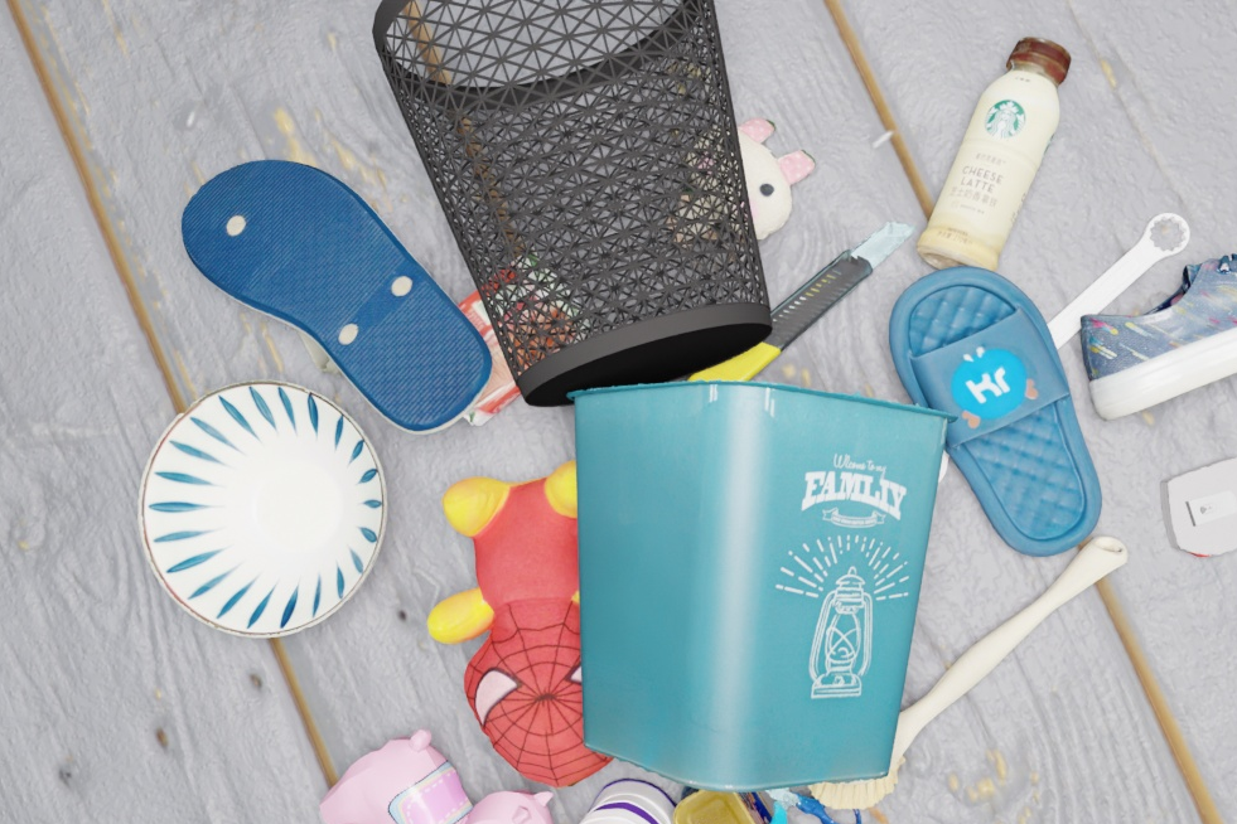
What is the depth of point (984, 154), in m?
0.764
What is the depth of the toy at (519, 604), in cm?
79.1
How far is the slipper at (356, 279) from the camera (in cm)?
82.7
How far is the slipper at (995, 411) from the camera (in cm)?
77.4
